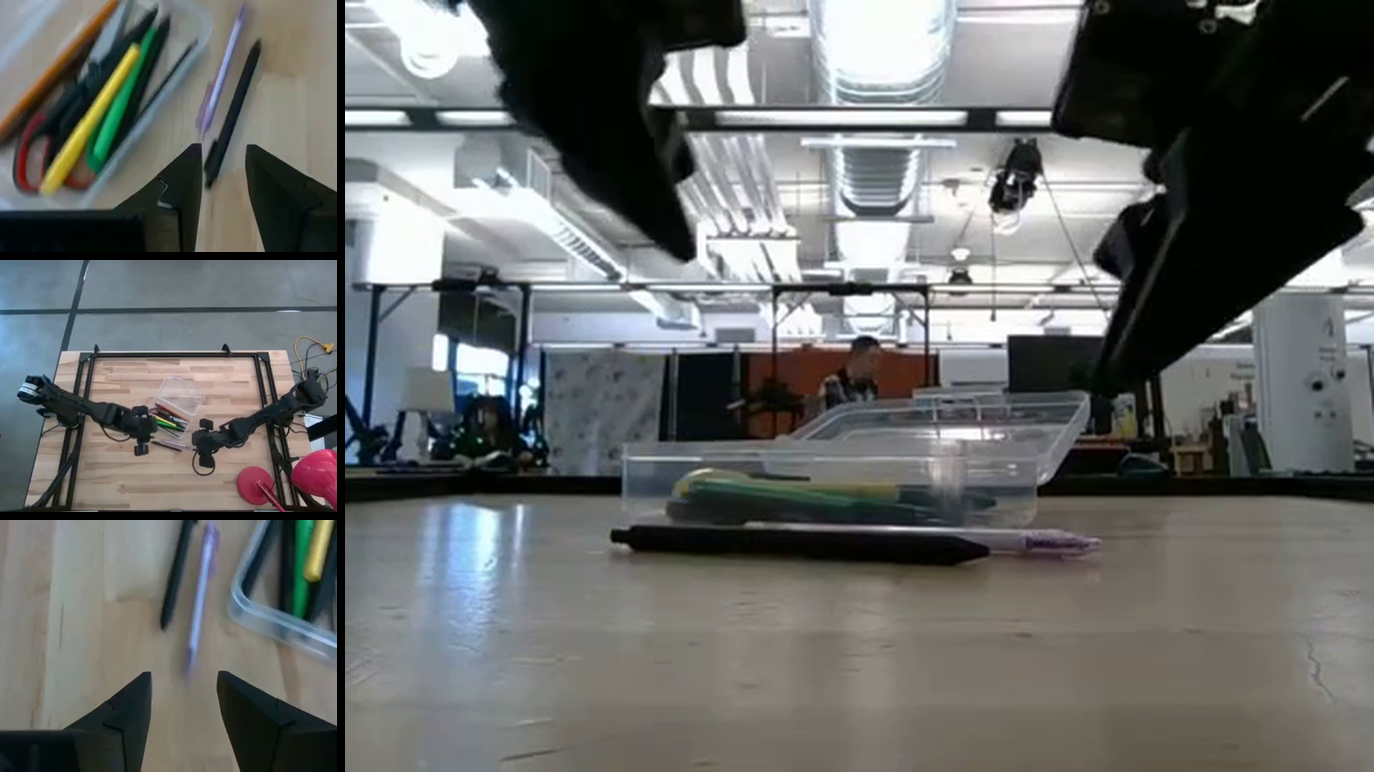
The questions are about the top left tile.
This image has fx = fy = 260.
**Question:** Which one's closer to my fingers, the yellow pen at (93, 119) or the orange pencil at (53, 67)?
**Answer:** That would be the yellow pen.

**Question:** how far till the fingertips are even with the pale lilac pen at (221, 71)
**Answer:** Roughly 15.4 cm ahead of the tips.

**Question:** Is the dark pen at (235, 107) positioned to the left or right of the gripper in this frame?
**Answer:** Right.

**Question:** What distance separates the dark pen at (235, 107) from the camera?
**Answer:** 24.2 cm.

